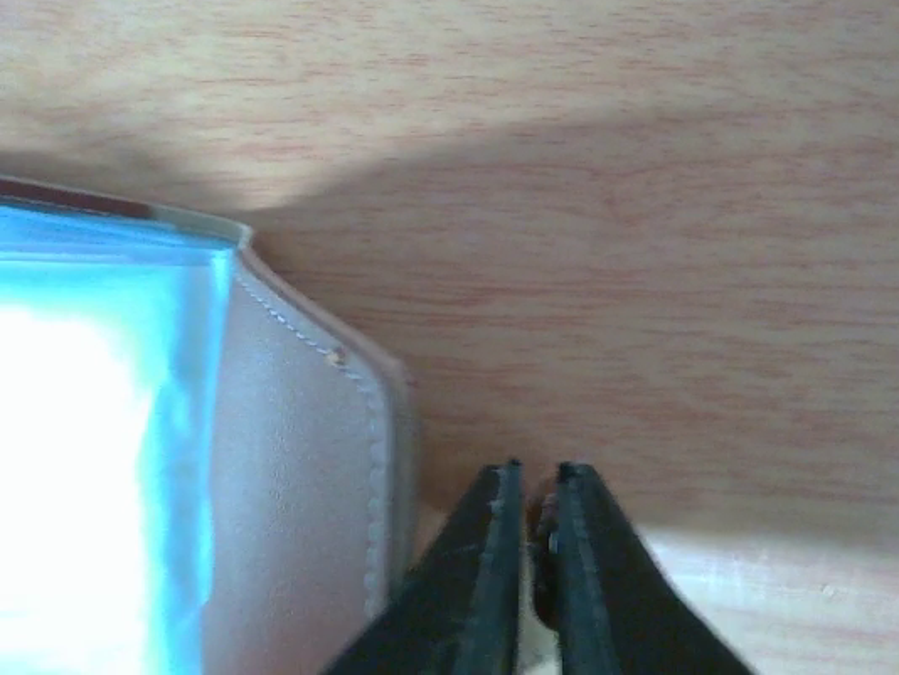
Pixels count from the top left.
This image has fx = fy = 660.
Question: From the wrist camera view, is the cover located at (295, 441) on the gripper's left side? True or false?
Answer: True.

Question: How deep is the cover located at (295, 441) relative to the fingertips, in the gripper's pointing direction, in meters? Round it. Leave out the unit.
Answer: 0.01

